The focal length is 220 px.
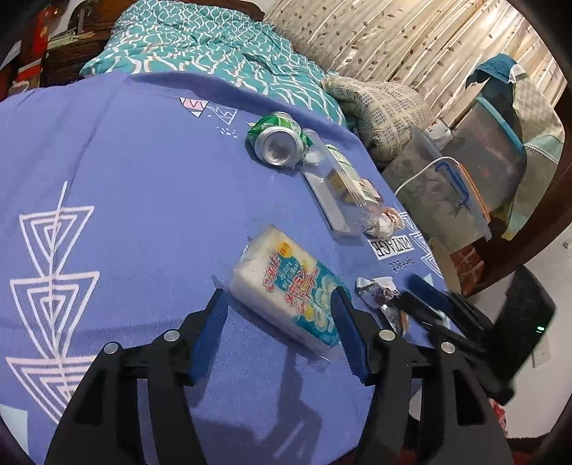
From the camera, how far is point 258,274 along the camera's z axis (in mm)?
149

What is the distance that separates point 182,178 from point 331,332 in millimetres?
206

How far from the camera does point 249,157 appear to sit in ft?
0.960

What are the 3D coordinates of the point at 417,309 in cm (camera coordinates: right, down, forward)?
(12.3, 6.3, 16.4)

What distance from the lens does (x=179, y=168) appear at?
21.7cm

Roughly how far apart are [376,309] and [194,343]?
0.234m

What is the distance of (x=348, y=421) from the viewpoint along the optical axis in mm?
149

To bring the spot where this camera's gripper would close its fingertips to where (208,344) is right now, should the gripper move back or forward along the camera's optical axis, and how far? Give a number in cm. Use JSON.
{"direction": "back", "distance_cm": 5.2}

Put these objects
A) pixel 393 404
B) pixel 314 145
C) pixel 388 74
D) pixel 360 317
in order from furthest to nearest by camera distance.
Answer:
pixel 388 74, pixel 314 145, pixel 360 317, pixel 393 404

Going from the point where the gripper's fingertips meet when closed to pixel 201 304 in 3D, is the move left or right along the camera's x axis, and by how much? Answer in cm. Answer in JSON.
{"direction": "left", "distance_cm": 6.0}

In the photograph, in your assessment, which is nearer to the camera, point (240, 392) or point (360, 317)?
point (360, 317)

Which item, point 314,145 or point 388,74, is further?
point 388,74

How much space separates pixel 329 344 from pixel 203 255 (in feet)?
0.410

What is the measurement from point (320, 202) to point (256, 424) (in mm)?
275

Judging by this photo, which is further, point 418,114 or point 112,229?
point 418,114

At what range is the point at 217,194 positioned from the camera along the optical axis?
22.3cm

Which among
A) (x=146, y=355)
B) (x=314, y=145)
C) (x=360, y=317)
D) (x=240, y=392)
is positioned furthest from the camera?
(x=314, y=145)

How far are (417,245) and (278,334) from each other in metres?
0.410

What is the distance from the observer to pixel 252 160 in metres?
0.293

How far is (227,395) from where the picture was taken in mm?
125

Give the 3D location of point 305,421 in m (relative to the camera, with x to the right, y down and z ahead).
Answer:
(0.021, 0.150, 0.136)

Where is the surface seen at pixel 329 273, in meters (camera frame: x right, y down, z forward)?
(0.041, 0.028, 0.184)

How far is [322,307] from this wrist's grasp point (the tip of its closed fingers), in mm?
48

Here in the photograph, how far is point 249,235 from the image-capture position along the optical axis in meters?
0.215

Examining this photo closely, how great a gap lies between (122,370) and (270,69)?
111.0 centimetres

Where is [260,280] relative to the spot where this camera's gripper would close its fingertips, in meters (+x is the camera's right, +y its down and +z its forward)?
(-0.013, -0.008, 0.017)

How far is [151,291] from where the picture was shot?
13.8 cm
